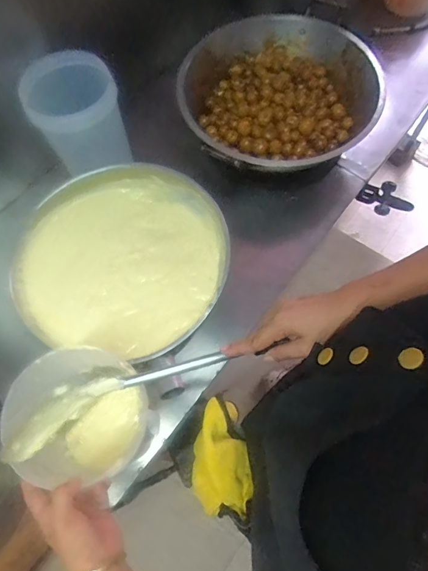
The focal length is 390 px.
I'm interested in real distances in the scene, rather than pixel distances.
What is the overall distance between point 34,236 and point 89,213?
105 mm

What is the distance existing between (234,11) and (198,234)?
695mm

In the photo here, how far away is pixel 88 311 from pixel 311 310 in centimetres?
38.8

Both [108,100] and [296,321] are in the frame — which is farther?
[108,100]

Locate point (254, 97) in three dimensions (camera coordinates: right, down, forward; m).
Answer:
(0.086, -0.399, 0.836)

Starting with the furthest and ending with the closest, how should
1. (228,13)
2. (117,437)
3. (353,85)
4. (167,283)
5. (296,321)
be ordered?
1. (228,13)
2. (353,85)
3. (167,283)
4. (117,437)
5. (296,321)

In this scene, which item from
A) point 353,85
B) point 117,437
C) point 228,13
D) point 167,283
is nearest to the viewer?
point 117,437

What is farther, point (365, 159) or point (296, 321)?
point (365, 159)

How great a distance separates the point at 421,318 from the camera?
0.941 ft

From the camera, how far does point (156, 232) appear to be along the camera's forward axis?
0.731 meters

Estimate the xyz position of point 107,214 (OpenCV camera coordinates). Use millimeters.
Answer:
(-200, -133, 737)

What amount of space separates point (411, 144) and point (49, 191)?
164.9 cm

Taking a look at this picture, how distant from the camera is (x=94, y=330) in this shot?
0.649 metres

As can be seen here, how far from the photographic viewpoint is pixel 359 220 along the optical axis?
5.863 feet

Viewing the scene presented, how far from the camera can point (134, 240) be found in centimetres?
72.2

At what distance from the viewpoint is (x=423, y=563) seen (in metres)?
0.206

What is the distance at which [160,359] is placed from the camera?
0.593 meters

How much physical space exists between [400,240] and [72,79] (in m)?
1.608

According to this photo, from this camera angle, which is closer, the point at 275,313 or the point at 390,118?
the point at 275,313

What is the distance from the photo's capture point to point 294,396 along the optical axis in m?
0.335

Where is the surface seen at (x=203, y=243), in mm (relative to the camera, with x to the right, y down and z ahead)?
(-19, -75, 710)

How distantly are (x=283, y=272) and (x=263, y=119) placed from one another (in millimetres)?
316

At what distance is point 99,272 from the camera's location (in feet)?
2.237
